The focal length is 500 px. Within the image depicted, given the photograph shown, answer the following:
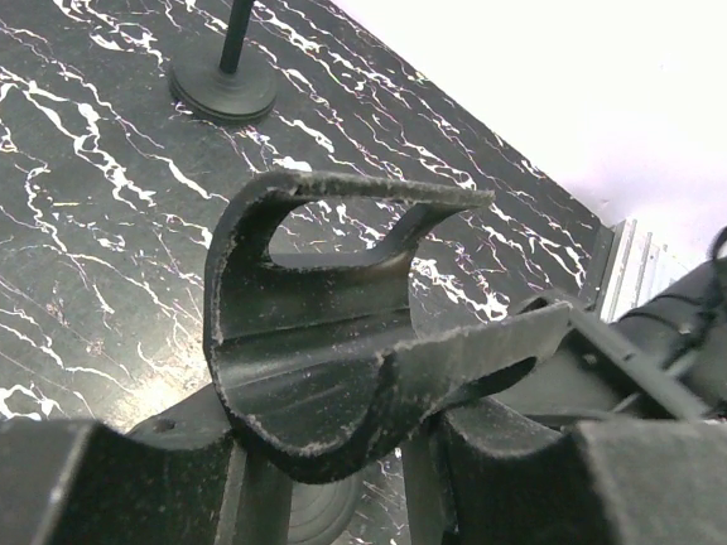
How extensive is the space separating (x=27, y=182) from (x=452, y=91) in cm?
50.6

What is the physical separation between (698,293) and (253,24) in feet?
1.716

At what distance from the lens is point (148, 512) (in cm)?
3.0

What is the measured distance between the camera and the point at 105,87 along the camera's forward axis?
1.486ft

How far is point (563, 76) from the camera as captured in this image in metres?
0.599

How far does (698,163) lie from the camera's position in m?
0.609

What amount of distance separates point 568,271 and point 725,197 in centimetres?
22.7

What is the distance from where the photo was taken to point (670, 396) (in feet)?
0.686

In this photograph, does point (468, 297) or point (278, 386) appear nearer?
point (278, 386)

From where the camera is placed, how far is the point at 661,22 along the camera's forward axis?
1.711ft

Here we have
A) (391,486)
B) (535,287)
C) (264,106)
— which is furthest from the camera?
(535,287)

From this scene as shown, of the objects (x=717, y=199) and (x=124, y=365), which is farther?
(x=717, y=199)

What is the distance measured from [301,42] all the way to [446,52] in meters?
0.191

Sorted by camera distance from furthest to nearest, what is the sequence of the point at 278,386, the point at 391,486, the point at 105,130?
1. the point at 105,130
2. the point at 278,386
3. the point at 391,486

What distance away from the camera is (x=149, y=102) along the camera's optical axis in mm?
466

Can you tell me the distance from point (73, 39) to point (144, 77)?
0.071 meters

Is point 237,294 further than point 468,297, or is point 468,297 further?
point 468,297

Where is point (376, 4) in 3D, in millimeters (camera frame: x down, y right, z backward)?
(-351, 17, -645)

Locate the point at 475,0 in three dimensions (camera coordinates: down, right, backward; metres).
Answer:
(-0.324, 0.133, -0.589)

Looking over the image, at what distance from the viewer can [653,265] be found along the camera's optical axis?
68.9 centimetres

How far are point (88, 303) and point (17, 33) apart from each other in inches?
10.70

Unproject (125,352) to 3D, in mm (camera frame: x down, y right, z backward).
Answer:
(60, -179, -366)

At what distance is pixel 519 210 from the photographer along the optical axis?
0.620m
